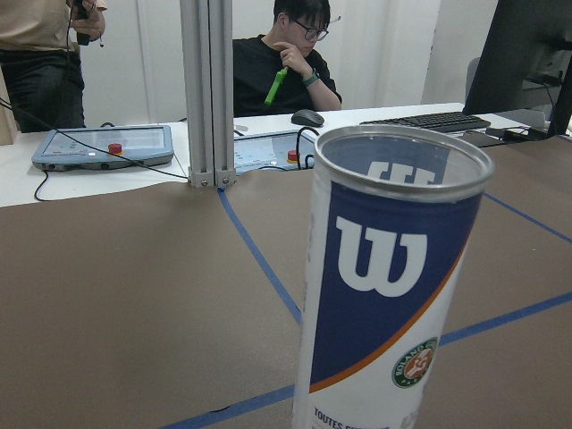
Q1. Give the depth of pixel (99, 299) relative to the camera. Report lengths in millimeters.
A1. 398 millimeters

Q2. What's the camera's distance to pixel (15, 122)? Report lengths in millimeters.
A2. 1084 millimeters

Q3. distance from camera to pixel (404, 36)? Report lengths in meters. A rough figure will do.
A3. 2.20 meters

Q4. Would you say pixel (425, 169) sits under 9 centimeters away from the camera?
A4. no

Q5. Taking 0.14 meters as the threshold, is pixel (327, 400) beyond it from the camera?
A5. yes

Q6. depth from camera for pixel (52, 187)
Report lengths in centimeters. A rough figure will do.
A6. 83 centimeters

